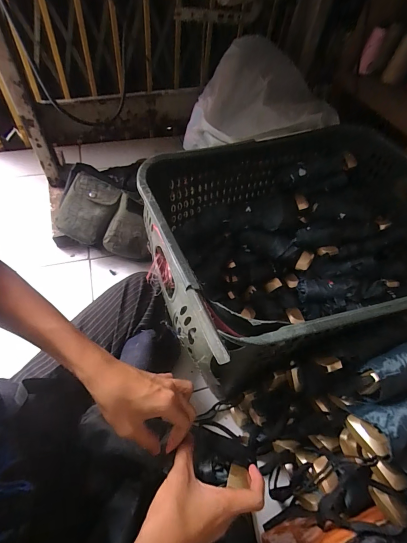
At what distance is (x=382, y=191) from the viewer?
63.2 cm

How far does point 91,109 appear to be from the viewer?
2.496 ft

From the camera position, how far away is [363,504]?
39.3 centimetres

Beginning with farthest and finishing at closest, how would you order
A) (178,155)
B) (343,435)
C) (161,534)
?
(178,155), (343,435), (161,534)

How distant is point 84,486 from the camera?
0.394 metres

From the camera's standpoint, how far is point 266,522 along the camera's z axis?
50.2 cm

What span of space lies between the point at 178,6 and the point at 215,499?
0.993 m

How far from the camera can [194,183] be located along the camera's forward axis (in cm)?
58.0

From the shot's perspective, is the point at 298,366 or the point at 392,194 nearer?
the point at 298,366

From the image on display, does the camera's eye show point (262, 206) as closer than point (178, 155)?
No

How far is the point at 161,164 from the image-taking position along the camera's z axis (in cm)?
50.6

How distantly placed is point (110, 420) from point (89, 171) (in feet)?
2.043

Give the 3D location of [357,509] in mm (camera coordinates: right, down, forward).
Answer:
(203, 312, 391)

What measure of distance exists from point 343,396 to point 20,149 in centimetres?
118.2

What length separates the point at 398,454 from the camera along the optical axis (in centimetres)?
33.3

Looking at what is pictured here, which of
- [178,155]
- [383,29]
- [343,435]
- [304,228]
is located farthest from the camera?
[383,29]

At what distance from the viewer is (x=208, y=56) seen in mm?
1026

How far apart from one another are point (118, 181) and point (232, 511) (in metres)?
0.728

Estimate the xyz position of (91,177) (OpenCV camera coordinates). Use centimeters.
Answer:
(-28.5, -23.9, 71.0)

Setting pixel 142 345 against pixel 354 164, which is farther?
pixel 354 164

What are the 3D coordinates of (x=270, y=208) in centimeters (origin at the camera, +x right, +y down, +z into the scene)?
(14.5, -13.8, 61.7)

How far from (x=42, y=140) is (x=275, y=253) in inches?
25.62

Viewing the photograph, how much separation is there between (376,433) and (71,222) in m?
0.717
